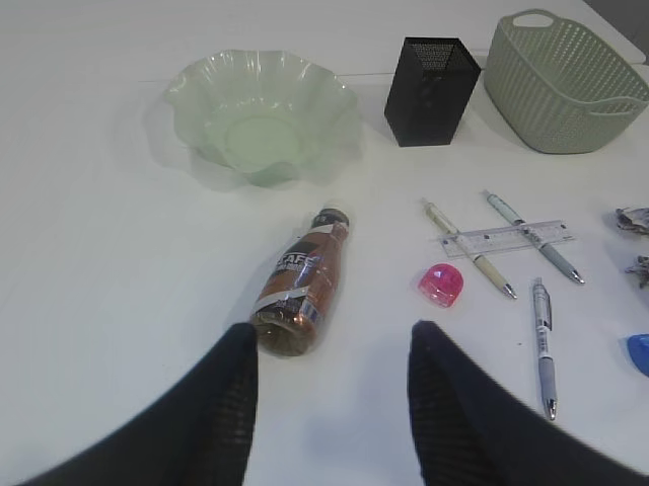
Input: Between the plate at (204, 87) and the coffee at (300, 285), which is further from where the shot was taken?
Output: the plate
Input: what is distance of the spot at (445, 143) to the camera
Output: ~64.7 centimeters
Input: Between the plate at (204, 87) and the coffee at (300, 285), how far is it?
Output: ~30.3 centimeters
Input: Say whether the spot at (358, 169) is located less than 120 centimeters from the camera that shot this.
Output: yes
